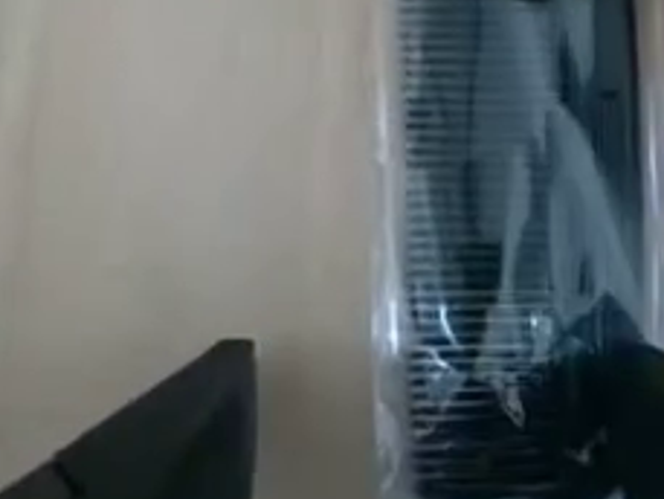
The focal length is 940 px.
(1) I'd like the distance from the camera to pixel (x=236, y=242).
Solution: 0.113m
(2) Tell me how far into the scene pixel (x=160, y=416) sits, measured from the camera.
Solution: 0.083m
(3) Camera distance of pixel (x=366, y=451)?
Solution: 0.111m
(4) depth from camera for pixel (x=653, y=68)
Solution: 0.117m
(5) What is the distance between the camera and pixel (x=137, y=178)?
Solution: 0.113m
